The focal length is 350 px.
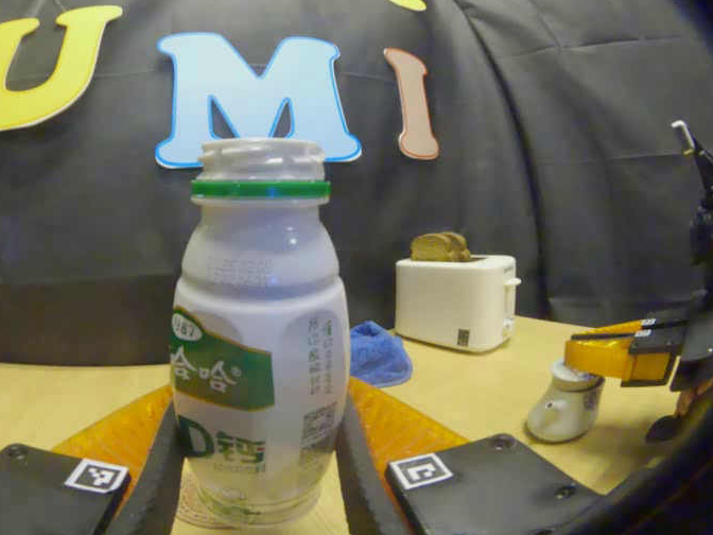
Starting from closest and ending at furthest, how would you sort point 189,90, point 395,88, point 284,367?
point 284,367 < point 189,90 < point 395,88

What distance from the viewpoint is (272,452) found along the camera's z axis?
9.4 centimetres

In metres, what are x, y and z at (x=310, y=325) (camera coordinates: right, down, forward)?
(-0.012, 0.018, 0.091)

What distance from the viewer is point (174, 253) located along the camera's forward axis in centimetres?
45.2

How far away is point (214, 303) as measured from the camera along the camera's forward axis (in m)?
0.082

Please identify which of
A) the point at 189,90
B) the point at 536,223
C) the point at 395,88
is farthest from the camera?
the point at 536,223

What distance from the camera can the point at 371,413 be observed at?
11.9cm

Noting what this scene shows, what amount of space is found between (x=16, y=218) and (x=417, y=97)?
0.852 metres

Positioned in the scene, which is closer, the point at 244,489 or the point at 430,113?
the point at 244,489

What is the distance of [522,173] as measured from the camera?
88.2 cm

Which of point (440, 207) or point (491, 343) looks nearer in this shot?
point (491, 343)

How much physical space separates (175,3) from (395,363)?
843 millimetres

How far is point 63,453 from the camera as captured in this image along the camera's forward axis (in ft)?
0.194

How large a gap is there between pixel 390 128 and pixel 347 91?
0.122 meters

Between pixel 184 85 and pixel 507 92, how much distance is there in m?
0.931

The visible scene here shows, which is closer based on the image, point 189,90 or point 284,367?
point 284,367

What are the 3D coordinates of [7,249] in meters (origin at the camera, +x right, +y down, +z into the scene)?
(-0.522, -0.013, 0.313)

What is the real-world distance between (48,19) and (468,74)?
106.5 centimetres

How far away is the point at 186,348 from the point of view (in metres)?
0.086

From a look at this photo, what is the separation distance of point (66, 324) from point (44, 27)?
2.230 feet

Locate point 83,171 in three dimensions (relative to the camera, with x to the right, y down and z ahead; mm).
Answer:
(-405, -163, 369)

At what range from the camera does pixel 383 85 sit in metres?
0.638

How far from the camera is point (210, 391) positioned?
0.086 metres
